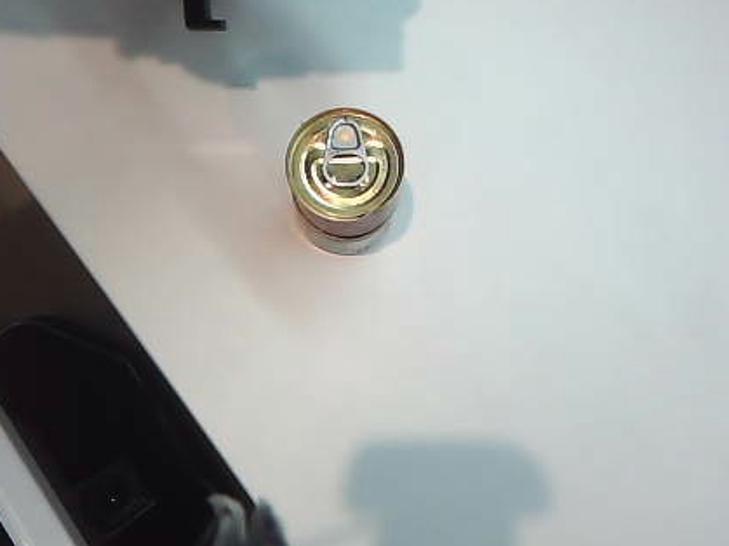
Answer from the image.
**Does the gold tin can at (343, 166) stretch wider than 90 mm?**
no

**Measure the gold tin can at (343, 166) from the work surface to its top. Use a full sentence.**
In this pose, the height of the gold tin can at (343, 166) is 72 mm.

